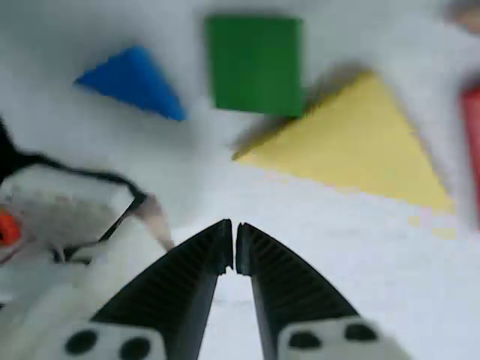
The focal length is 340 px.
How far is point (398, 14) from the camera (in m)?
0.125
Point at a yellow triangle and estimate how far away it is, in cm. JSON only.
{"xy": [352, 150], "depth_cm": 14.0}
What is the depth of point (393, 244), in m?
0.166
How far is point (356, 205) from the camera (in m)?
0.159
